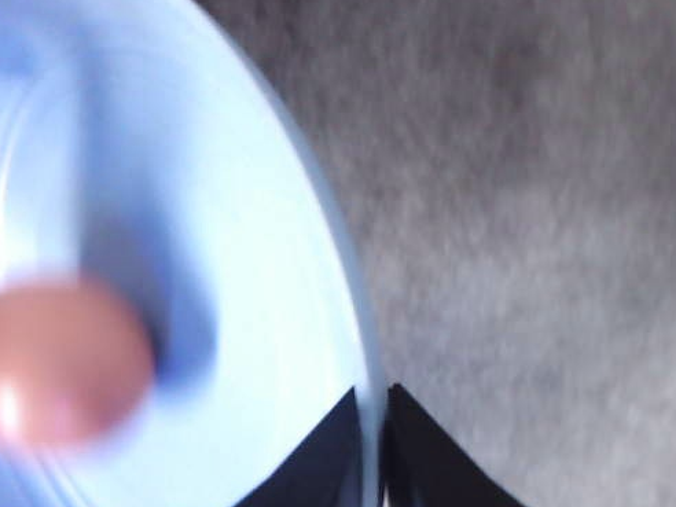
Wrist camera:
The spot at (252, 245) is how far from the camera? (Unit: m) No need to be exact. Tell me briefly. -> Maybe 0.14 metres.
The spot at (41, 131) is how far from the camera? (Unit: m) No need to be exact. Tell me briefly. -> Maybe 0.18 metres.
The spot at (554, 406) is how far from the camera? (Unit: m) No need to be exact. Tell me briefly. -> Maybe 0.20 metres.
